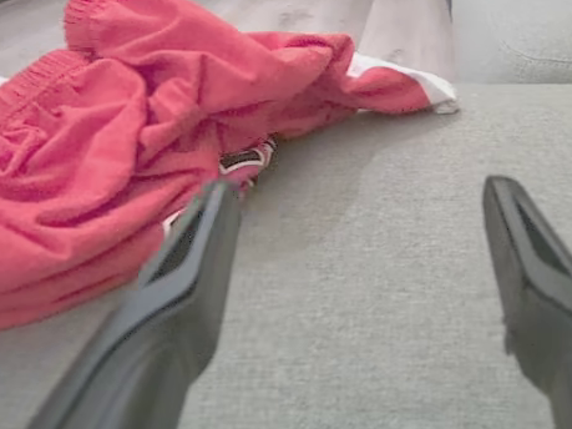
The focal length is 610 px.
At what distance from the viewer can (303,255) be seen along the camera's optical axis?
278 millimetres

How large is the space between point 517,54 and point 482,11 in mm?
197

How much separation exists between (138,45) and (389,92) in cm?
15.3

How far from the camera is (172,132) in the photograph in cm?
27.4

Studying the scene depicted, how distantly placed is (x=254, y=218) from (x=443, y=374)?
127 mm

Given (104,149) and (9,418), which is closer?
(9,418)

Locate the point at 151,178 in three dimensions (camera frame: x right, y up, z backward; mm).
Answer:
(-60, 17, -283)

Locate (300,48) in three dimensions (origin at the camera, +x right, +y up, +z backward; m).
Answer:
(0.008, 0.085, -0.305)

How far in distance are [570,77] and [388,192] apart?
1.323 feet

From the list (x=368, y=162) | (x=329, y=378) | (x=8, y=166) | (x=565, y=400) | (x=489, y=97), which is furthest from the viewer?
(x=489, y=97)

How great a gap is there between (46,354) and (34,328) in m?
0.02

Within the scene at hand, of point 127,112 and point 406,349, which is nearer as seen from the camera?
point 406,349

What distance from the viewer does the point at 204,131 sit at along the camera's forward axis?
0.30 metres

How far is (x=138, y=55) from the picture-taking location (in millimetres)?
293

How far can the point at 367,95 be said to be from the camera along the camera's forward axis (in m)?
0.36

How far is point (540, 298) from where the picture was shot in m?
0.08

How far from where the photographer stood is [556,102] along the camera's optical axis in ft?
1.31

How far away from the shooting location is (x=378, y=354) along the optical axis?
0.23m

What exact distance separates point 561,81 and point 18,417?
22.73 inches

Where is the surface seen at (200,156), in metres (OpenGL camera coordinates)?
(-0.039, 0.027, -0.286)

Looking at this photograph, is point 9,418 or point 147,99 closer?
point 9,418

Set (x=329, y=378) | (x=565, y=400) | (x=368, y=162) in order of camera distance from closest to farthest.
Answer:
(x=565, y=400) → (x=329, y=378) → (x=368, y=162)

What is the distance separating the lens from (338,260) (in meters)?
0.27
